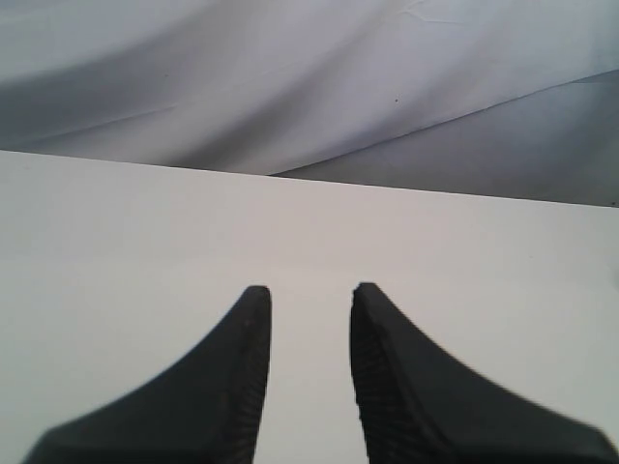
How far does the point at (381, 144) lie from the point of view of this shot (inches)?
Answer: approximately 37.0in
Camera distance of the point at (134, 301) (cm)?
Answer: approximately 42.8cm
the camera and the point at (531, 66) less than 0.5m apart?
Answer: no
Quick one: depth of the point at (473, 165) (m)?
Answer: approximately 0.957m
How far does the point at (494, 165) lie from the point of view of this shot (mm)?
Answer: approximately 955mm
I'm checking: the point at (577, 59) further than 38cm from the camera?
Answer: yes
